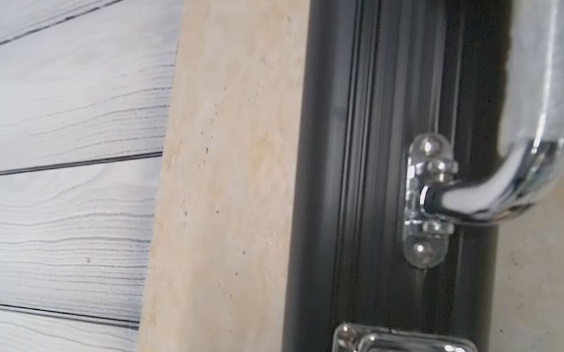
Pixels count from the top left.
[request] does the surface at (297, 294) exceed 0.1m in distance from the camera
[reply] Yes.
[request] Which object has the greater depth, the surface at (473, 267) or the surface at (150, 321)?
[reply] The surface at (150, 321).
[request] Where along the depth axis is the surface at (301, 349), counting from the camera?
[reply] Approx. 0.128m.
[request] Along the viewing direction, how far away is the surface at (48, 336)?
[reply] Approx. 0.523m.
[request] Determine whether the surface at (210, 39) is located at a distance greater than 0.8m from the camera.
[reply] No.
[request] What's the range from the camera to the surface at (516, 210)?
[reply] Approx. 0.098m.
